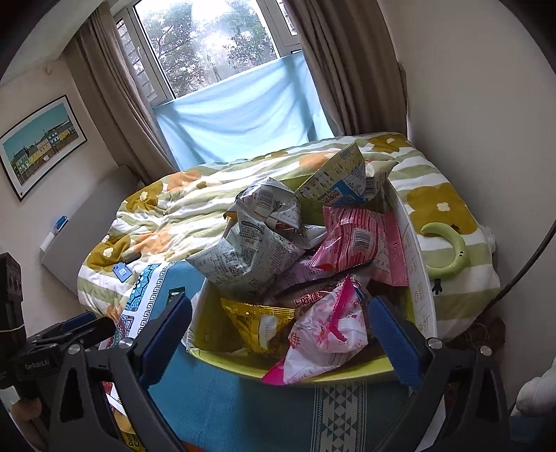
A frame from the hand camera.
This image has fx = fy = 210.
Question: What's the camera-distance offset of the spot at 162,83 beyond the spot at 462,253 in cm? No need to be exact. Write numbers in words.
Answer: seventy-four centimetres

Question: What's the range from the camera to the spot at 241,176 in cm? No need to be exact. Write numbers in words.
Answer: one hundred seven centimetres

Question: Quick one: the spot at 310,270 or the spot at 335,99, which is farther out from the camera?
Answer: the spot at 335,99

Question: From this vantage point, how far off is the spot at 163,384 in cm? No need to be exact. Write numbers in words.
Answer: twenty-eight centimetres

